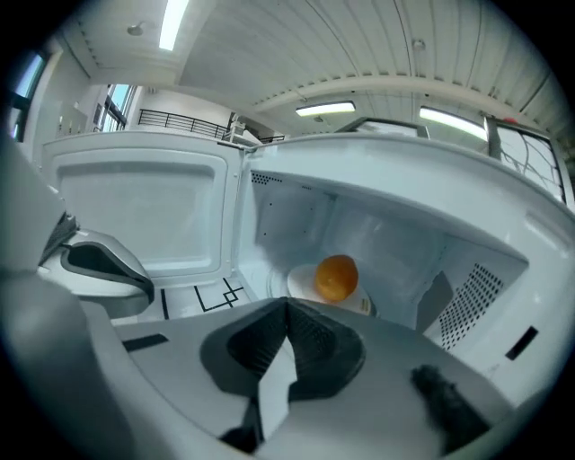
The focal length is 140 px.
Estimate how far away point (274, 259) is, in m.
0.292
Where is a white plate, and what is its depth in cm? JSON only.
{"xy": [300, 278], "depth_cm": 22.9}
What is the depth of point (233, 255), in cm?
23.5
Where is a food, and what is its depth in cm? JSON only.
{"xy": [336, 273], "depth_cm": 18.3}
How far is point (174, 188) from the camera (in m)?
0.153
